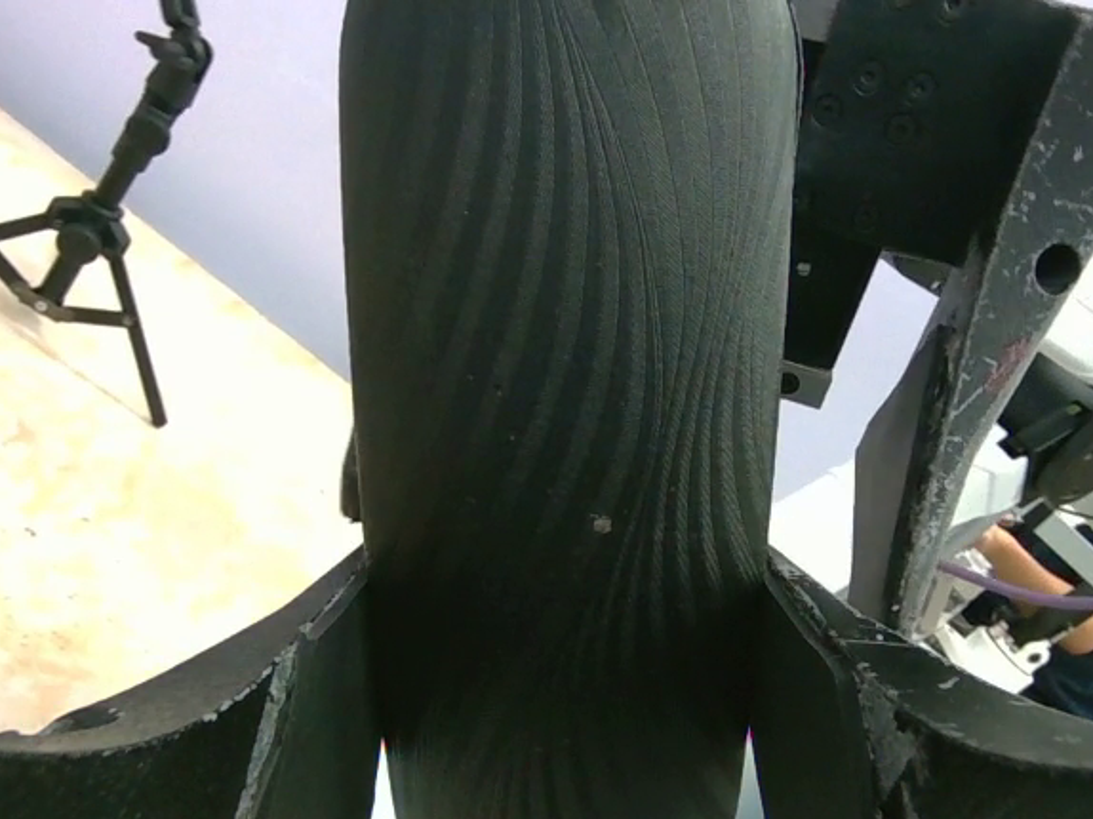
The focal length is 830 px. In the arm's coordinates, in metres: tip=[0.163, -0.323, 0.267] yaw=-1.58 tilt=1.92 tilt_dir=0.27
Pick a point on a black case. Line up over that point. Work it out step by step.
Black case: at (568, 439)
Going straight down, the gripper lands: below the picture
Offset right in the picture ≈ -0.024 m
Offset up in the picture ≈ -0.032 m (as if seen from straight overhead; perspective puts the point's pixel above the landing spot)
Picture right, in the arm's axes = (cos(yaw), sin(yaw)) = (cos(-1.58), sin(-1.58)) = (-0.009, -1.000)
Picture up, in the arm's axes = (-sin(yaw), cos(yaw)) = (1.000, -0.009)
Move = offset right · picture right + offset up · picture up = -0.024 · (-0.009, -1.000) + (-0.032) · (1.000, -0.009) = (-0.032, 0.024) m
Target = tip + move = (0.163, -0.323) + (-0.032, 0.024) = (0.131, -0.299) m
Length of the move = √((-0.032)² + 0.024²) = 0.040 m
Lined up before the move (within 0.02 m)? 0.040 ≥ 0.02, so no
